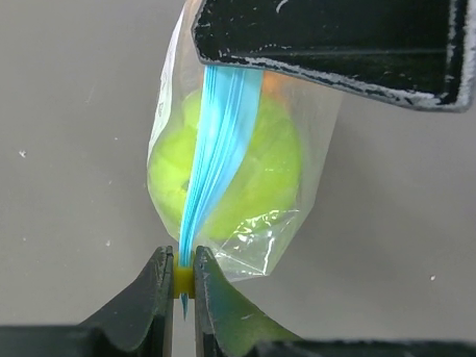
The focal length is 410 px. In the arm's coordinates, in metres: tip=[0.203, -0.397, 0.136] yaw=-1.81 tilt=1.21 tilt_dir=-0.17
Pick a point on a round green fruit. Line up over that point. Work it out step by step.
Round green fruit: at (260, 194)
Spot straight below the gripper: (183, 256)
Gap right in the picture ≈ 0.030 m
Gap up in the picture ≈ 0.035 m
Picture right, in the arm's axes = (cos(yaw), sin(yaw)) = (cos(-1.81), sin(-1.81)) = (-0.237, -0.972)
Picture up, in the arm's axes = (-sin(yaw), cos(yaw)) = (0.972, -0.237)
Move = gap right × picture right + gap up × picture up = 0.030 × (-0.237, -0.972) + 0.035 × (0.972, -0.237) = (0.027, -0.037) m
Goal = tip + move = (0.203, -0.397) + (0.027, -0.037) = (0.230, -0.434) m
Distance to move = √(0.027² + (-0.037)²) = 0.046 m
Lined up to begin with (within 0.02 m)? 0.046 ≥ 0.02, so no
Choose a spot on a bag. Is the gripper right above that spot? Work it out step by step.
Bag: at (251, 225)
Spot straight below the gripper: (183, 256)
Gap right in the picture ≈ 0.024 m
Gap up in the picture ≈ 0.022 m
Picture right, in the arm's axes = (cos(yaw), sin(yaw)) = (cos(-1.81), sin(-1.81)) = (-0.237, -0.972)
Picture up, in the arm's axes = (-sin(yaw), cos(yaw)) = (0.972, -0.237)
Move = gap right × picture right + gap up × picture up = 0.024 × (-0.237, -0.972) + 0.022 × (0.972, -0.237) = (0.016, -0.029) m
Goal = tip + move = (0.203, -0.397) + (0.016, -0.029) = (0.219, -0.426) m
Distance to move = √(0.016² + (-0.029)²) = 0.033 m
Lined up (within 0.02 m)? 0.033 ≥ 0.02, so no
